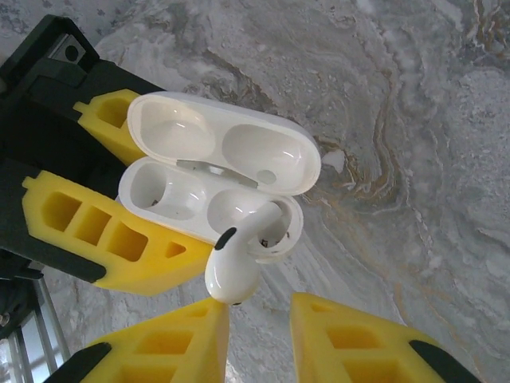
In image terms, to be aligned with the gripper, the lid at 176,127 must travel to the right.
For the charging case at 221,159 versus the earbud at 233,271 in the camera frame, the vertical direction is up.
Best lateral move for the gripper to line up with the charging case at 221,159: left.
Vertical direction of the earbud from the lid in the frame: down
